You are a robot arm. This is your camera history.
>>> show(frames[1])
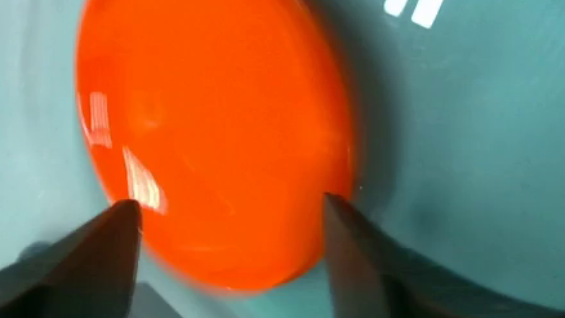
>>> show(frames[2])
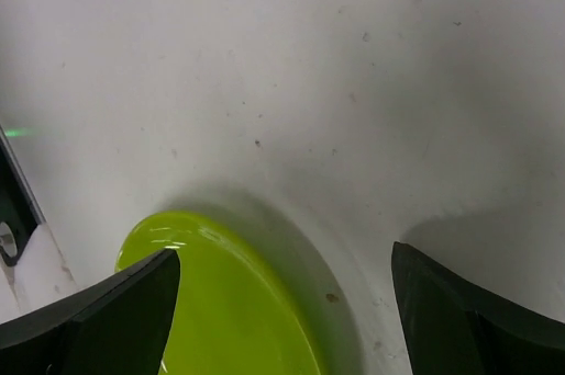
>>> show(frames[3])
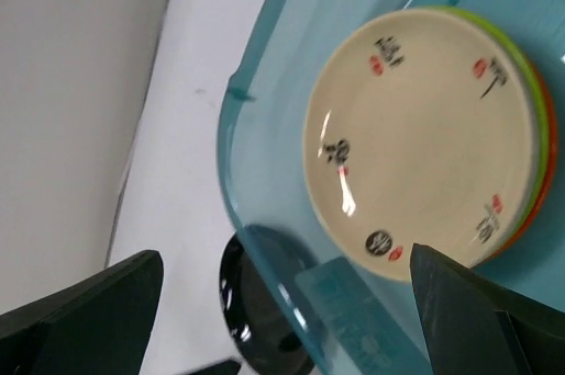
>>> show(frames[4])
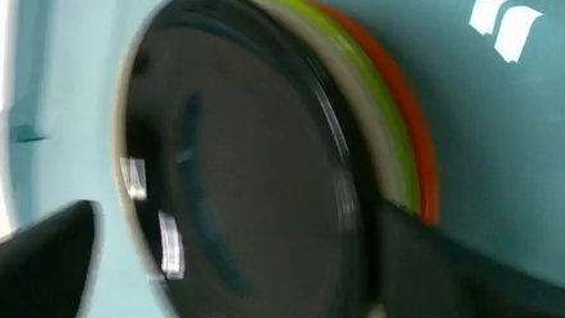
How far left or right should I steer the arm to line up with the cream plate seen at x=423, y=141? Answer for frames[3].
right: 7.4 cm

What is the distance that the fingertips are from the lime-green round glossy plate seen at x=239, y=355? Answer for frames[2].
around 8.0 cm

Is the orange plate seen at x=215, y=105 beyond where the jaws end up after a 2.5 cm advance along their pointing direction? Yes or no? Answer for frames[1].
yes

